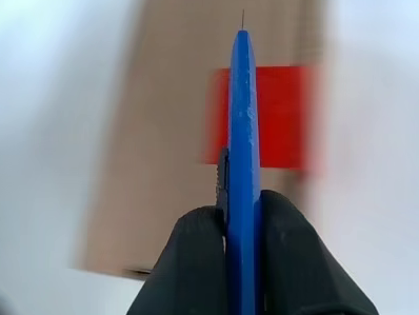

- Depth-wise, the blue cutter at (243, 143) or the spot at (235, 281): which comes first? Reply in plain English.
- Looking at the blue cutter at (243, 143) and the spot at (235, 281), the camera sits closer to the spot at (235, 281).
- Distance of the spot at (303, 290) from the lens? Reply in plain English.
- From the lens, the spot at (303, 290) is about 0.061 meters away.
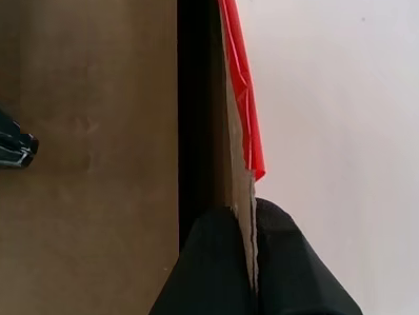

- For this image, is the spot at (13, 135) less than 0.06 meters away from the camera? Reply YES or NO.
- NO
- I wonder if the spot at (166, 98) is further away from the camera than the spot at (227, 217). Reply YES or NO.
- YES
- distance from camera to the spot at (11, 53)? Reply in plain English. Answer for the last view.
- In camera coordinates, the spot at (11, 53) has a depth of 0.113 meters.
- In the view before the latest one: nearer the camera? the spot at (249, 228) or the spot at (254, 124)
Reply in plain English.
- Looking at the spot at (249, 228) and the spot at (254, 124), the camera sits closer to the spot at (249, 228).
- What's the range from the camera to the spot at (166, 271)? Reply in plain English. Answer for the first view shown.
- Judging by eye, the spot at (166, 271) is 0.066 meters from the camera.
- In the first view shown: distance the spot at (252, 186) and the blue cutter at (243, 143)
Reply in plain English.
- The spot at (252, 186) and the blue cutter at (243, 143) are 0.012 meters apart.
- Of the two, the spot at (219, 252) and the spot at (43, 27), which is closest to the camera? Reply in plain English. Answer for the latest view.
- Of the spot at (219, 252) and the spot at (43, 27), the shallower in depth is the spot at (219, 252).
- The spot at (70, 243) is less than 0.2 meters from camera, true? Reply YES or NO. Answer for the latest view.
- YES
